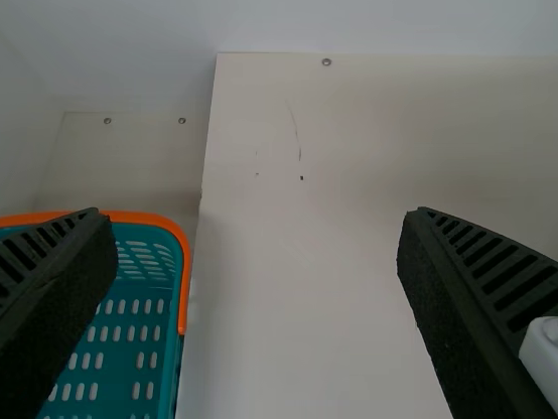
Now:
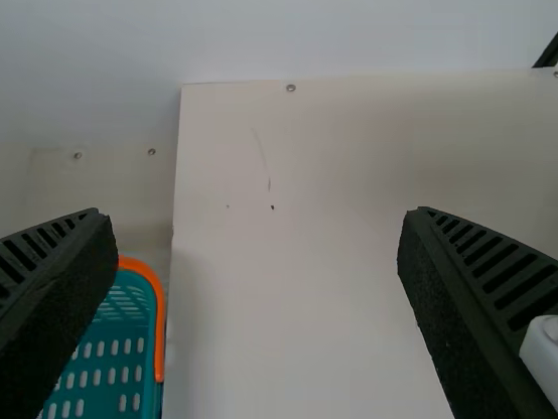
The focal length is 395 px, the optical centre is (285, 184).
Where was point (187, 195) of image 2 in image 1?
[217, 161]
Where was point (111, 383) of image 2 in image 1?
[130, 340]
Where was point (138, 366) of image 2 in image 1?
[157, 326]
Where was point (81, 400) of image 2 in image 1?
[100, 353]
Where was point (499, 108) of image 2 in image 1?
[540, 96]
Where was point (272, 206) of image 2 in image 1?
[301, 177]
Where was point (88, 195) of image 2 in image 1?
[117, 160]
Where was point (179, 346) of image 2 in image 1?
[201, 306]
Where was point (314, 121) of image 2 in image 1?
[348, 97]
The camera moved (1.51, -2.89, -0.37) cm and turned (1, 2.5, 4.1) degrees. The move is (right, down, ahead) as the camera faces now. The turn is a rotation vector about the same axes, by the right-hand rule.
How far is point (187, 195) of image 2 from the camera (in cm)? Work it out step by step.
Same point in image 1: (217, 161)
Lens distortion: small
Without the rotation = (217, 161) rotated by (-1, -2.5, -4.1) degrees = (198, 173)
Parallax in y = 173 - 195 = -22 px
Pixels from centre = 173 - 184 = -11 px
Depth = (focal length * move down - pixels from centre * move ahead) / parallax = (395 * (-2.89) - (-11) * (-0.37)) / (-22) = (-1141.55 - 4.07) / (-22) = -1145.62 / (-22) = 52.1 cm
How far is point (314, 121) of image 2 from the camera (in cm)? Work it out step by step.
Same point in image 1: (348, 97)
Lens distortion: small
Without the rotation = (348, 97) rotated by (-1, -2.5, -4.1) degrees = (324, 101)
Parallax in y = 101 - 121 = -20 px
Pixels from centre = 101 - 184 = -83 px
Depth = (focal length * move down - pixels from centre * move ahead) / parallax = (395 * (-2.89) - (-83) * (-0.37)) / (-20) = (-1141.55 - 30.71) / (-20) = -1172.26 / (-20) = 58.6 cm
